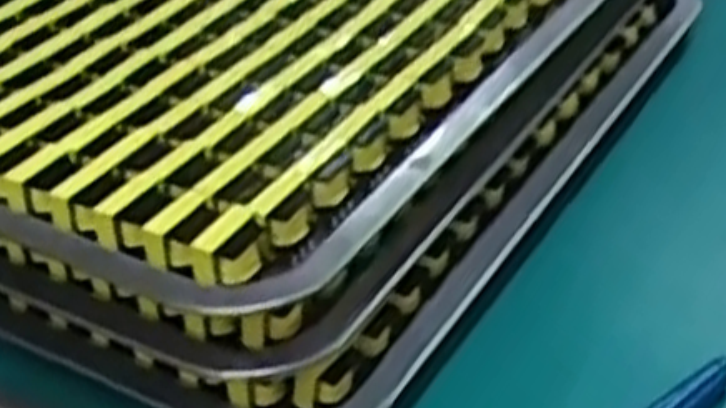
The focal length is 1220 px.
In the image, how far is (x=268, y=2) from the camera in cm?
52.3

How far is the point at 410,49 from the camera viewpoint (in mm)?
486

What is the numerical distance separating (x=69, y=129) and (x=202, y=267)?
101 millimetres

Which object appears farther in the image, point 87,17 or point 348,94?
point 87,17

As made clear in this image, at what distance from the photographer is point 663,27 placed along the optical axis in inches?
23.97

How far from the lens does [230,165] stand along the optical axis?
418 millimetres

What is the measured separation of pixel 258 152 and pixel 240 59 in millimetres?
74

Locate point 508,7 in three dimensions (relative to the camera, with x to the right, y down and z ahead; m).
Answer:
(0.061, -0.082, 0.510)

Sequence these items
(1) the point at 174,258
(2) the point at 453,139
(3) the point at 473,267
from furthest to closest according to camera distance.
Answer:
(3) the point at 473,267, (2) the point at 453,139, (1) the point at 174,258

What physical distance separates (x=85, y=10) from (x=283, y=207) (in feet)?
0.592

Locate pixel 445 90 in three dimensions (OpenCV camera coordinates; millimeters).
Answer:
(31, -43, 467)

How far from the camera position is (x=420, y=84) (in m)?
0.459

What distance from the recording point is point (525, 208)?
0.505 m

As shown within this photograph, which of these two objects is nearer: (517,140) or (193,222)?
(193,222)

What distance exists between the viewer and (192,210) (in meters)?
0.388

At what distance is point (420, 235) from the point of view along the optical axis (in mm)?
453

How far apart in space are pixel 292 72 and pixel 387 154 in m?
0.061

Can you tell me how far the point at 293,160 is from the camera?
1.368 feet

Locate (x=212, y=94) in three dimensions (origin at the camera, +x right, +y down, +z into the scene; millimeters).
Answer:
(-57, -41, 459)

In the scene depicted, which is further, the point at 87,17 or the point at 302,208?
the point at 87,17

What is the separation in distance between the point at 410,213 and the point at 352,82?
0.054 m

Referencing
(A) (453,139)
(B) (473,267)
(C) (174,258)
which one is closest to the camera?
(C) (174,258)

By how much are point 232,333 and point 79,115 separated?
4.39 inches
